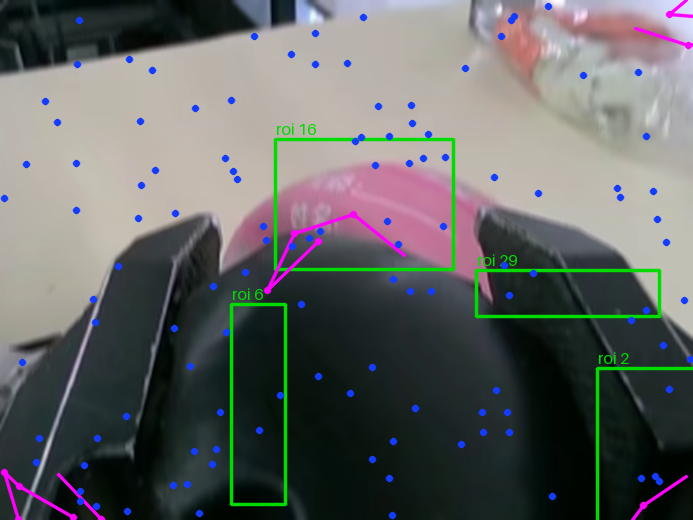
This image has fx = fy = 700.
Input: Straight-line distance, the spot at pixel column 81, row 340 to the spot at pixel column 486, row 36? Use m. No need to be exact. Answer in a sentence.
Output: I'd say 0.83 m.
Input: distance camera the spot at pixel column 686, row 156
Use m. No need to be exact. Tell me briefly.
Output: 0.66 m or so.
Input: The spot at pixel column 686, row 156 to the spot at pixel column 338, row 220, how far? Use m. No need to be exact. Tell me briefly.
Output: approx 0.47 m
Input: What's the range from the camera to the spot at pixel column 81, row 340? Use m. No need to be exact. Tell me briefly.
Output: 0.06 m or so.
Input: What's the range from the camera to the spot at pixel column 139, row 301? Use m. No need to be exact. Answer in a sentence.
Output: Its depth is about 0.07 m.
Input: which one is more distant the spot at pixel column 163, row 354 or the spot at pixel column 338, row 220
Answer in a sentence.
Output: That's the spot at pixel column 338, row 220.
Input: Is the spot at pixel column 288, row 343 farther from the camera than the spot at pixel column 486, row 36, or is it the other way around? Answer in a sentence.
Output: The spot at pixel column 486, row 36 is the farther one.
